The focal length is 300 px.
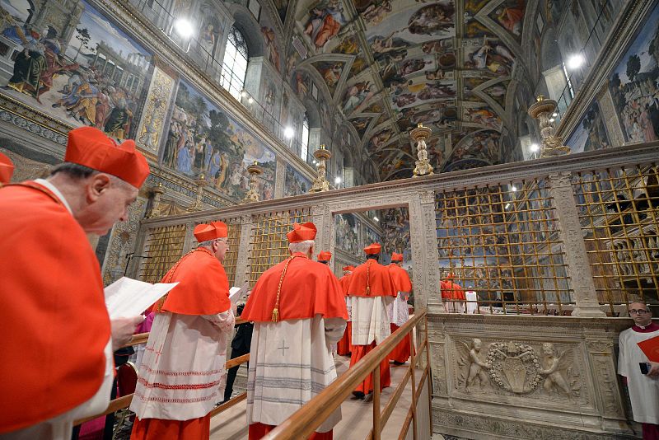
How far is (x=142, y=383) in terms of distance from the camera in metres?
2.37

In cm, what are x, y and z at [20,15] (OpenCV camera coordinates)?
(-662, -438, 636)

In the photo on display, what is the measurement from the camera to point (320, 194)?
6.11 m

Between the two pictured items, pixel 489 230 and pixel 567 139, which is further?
pixel 489 230

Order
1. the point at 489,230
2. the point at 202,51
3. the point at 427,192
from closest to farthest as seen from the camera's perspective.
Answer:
the point at 427,192 < the point at 202,51 < the point at 489,230

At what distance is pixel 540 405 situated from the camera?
3.77 metres

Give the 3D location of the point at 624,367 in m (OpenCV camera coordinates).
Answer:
(3.41, 1.70, 3.43)

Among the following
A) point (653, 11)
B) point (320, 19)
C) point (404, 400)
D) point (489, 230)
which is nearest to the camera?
point (404, 400)

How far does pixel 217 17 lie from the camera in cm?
1146

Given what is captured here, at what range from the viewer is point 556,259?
43.7 feet

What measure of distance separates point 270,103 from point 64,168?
47.2 feet

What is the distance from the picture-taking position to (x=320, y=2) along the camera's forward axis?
48.9 feet

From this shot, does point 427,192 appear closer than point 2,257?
No

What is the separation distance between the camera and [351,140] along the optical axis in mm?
23438

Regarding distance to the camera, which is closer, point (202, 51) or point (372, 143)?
point (202, 51)

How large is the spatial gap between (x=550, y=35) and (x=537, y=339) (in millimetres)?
13952

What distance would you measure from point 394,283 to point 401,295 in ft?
4.47

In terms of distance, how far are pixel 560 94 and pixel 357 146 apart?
557 inches

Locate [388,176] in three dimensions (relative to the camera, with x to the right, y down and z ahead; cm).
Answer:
(584, -429, 2944)

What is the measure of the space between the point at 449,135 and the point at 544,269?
14750mm

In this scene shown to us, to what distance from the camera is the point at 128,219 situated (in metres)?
8.09

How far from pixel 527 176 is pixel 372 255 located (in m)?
2.74

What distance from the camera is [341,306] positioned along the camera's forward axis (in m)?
2.66
